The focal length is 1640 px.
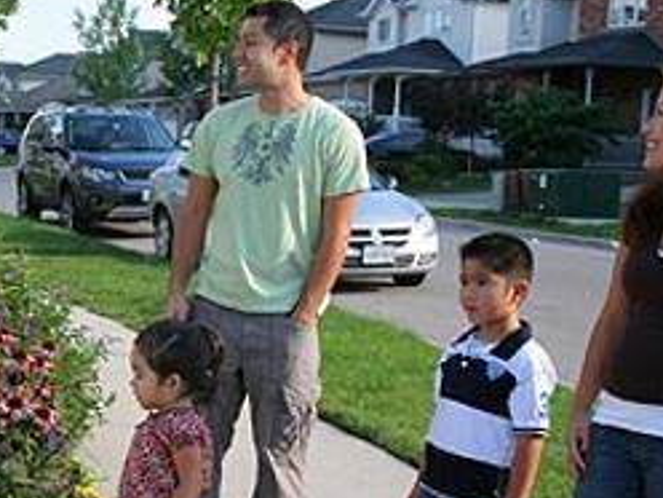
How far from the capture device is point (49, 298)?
7907mm

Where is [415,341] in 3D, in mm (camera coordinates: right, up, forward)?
(589, -663, 11965)

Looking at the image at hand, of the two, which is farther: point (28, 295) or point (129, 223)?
point (129, 223)

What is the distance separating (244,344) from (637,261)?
130 cm

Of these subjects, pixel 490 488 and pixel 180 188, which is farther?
pixel 180 188

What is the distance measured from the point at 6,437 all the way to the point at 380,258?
458 inches

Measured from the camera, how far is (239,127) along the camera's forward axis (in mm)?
4942

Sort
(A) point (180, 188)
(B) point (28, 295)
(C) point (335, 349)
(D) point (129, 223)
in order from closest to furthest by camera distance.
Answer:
(B) point (28, 295), (C) point (335, 349), (A) point (180, 188), (D) point (129, 223)

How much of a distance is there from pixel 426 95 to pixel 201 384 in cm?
4864

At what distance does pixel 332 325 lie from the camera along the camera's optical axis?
1240 cm

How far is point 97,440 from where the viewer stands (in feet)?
25.3

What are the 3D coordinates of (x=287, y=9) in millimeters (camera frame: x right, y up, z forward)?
(-130, 680, 4760)

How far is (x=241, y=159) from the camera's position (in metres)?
4.88

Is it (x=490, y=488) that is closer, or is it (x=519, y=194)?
(x=490, y=488)

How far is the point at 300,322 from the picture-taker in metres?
4.84

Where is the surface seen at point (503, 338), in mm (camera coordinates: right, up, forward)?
(441, -236, 4401)

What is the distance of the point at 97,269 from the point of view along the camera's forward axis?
1557 cm

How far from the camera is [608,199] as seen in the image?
31025 mm

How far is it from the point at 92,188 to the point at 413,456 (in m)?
13.4

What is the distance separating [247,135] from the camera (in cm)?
491

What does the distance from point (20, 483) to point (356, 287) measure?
1199 centimetres

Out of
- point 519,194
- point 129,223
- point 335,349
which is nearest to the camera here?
point 335,349

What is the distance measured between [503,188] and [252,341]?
93.4 feet
